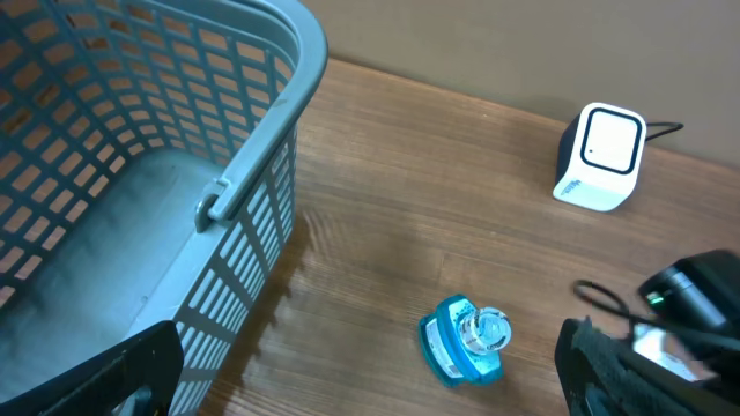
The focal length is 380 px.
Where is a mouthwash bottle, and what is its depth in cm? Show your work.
Location: (464, 331)
Endpoints: (462, 294), (468, 382)
Size in the image = sqrt((468 - 462)**2 + (382 - 294)**2) = 88 px
True size ~ 7.3 cm
Depth = focal length * true size / size in the image = 380 * 7.3 / 88 = 31.5 cm
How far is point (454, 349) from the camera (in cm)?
31.6
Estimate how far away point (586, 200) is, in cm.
51.9
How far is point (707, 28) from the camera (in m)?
0.44
